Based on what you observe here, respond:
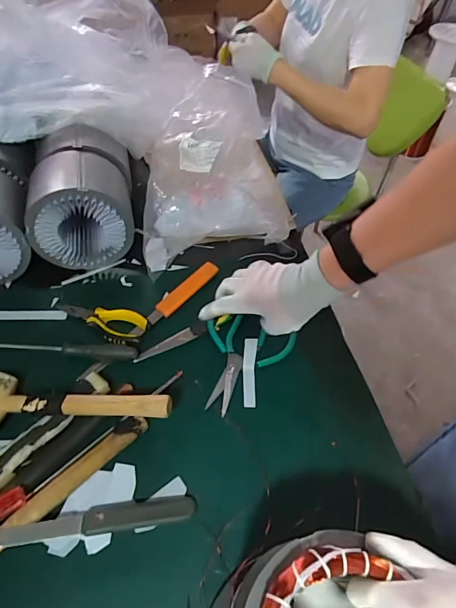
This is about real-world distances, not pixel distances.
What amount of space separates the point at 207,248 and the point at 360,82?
57.6 centimetres

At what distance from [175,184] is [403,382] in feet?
3.93

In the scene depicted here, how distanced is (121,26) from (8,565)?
3.697 feet

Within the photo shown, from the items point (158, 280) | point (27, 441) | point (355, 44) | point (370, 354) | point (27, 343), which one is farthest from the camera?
point (370, 354)

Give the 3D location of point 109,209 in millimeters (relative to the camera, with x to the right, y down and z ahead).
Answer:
(-180, -144, 609)

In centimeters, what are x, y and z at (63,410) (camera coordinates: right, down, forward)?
(-19.8, 12.8, 48.3)

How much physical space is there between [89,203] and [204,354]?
28.1 centimetres

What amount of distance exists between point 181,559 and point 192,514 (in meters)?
0.04

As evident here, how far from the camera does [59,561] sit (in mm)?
433

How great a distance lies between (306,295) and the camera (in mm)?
460

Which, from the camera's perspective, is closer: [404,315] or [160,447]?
[160,447]

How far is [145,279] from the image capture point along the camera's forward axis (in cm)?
67.1

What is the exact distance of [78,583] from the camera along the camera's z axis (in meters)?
0.42

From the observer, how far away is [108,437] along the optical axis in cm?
48.6

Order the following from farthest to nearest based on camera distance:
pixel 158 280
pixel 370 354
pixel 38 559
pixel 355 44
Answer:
pixel 370 354 > pixel 355 44 > pixel 158 280 > pixel 38 559

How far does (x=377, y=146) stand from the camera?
51.68 inches

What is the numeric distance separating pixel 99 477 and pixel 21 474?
0.283 ft

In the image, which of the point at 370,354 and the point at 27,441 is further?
the point at 370,354

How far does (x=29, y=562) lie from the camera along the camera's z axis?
43.0 cm

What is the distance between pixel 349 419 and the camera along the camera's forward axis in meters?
0.54

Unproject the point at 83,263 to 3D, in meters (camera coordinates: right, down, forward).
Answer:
(-0.245, -0.068, 0.677)

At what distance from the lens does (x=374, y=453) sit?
1.681ft

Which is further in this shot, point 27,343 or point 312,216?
point 312,216
